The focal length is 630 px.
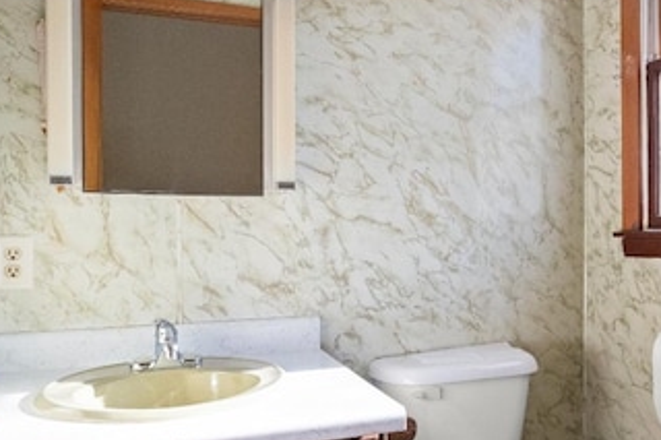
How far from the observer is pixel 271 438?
1.11m

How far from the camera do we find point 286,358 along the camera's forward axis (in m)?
1.67

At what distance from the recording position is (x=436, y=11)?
1.90 metres

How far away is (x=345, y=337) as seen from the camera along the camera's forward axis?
5.93 feet

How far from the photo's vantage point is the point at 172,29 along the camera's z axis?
1701 mm

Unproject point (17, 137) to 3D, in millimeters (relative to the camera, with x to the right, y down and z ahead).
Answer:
(-723, -192, 1643)

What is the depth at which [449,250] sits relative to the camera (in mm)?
1890

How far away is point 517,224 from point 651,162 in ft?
1.46

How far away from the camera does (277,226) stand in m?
1.77

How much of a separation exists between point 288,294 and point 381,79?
0.67 metres

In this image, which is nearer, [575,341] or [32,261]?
[32,261]

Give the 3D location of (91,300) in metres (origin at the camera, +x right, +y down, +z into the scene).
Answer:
(-0.57, 0.20, 1.66)

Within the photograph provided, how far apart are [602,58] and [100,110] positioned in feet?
4.83

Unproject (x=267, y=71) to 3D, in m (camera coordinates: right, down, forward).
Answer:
(-0.16, -0.39, 1.73)

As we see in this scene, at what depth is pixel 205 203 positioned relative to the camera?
1.73 meters

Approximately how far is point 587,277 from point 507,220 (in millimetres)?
358

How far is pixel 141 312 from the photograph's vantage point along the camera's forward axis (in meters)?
1.68

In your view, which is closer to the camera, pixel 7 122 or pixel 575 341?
pixel 7 122

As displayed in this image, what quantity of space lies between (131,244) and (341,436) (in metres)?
0.81

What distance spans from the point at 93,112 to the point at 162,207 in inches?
10.8
